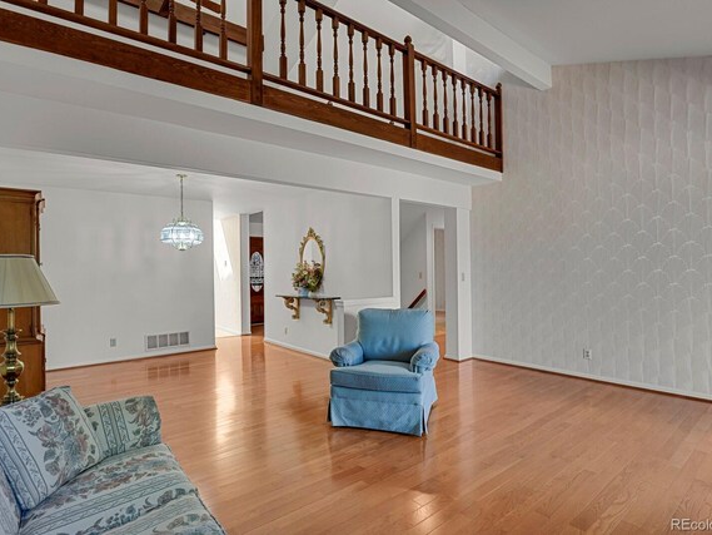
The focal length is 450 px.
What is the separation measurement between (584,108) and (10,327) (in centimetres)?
555

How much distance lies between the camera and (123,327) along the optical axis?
6428 millimetres

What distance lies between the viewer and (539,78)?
497 centimetres

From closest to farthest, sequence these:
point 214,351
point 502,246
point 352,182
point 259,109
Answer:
point 259,109 → point 352,182 → point 502,246 → point 214,351

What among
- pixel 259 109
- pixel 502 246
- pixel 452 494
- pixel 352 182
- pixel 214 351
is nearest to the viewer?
pixel 452 494

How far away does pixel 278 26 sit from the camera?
536 cm

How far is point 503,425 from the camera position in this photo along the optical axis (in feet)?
12.0

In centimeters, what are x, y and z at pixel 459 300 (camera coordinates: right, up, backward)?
(140, -44, -607)

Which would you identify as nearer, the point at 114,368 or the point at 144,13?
the point at 144,13

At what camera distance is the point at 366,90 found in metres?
3.93

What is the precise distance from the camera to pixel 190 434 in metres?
3.55

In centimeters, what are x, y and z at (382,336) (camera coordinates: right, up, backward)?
(24, -63, -410)

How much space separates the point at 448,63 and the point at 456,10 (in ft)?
10.4

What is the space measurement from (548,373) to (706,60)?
11.6 ft

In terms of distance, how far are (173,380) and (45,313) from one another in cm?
210

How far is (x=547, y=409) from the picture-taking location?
161 inches

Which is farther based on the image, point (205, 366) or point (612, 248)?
point (205, 366)

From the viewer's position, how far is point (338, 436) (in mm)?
3452

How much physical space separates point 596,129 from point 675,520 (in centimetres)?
400

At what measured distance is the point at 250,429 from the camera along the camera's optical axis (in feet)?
11.9

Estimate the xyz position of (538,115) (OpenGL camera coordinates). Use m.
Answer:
(2.21, 1.83, -5.44)

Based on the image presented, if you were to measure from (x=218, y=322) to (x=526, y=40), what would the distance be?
7.61 m

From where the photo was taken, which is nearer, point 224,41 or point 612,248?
point 224,41
